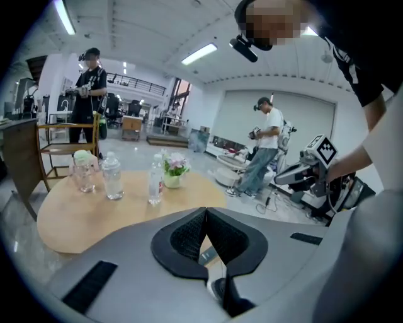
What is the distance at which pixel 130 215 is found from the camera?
276 millimetres

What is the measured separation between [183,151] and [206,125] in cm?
145.9

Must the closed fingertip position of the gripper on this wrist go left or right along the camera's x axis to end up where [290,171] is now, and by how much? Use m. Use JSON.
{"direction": "right", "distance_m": 0.232}

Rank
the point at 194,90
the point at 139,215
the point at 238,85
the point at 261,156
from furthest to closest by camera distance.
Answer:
the point at 194,90, the point at 238,85, the point at 261,156, the point at 139,215

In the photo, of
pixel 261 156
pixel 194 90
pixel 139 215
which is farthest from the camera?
pixel 194 90

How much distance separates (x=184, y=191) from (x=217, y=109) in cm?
345.9

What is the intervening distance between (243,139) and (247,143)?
17.3 cm

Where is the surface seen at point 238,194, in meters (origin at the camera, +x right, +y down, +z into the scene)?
(0.522, 0.511, 1.365)

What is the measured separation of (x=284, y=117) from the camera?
6.371ft

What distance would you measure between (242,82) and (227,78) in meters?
0.630

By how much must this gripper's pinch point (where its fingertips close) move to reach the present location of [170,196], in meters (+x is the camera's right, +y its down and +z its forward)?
(-0.179, 0.129, 0.340)

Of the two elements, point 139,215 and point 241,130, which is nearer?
point 139,215

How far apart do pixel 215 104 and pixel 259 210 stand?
3.550 m

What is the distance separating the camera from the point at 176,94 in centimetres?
471.4

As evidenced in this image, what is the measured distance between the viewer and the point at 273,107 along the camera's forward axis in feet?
6.859

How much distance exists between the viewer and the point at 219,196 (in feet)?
1.863

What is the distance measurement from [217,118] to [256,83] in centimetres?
176.4

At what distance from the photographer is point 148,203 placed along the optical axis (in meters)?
0.365

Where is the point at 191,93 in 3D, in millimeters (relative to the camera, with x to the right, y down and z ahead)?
(-613, -3311, 4137)

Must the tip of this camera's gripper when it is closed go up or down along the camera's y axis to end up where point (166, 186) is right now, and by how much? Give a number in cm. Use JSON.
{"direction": "down", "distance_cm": 9.4}

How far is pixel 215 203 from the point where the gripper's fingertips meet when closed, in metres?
0.431

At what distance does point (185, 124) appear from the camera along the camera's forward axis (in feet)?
14.630

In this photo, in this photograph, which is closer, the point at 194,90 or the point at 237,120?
the point at 237,120

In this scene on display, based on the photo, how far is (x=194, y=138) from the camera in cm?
329.4

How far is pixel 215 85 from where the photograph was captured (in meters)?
3.150

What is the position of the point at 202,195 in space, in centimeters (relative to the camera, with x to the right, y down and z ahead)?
(-1.0, 20.3, 53.8)

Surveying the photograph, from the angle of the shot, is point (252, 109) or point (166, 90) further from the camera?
point (166, 90)
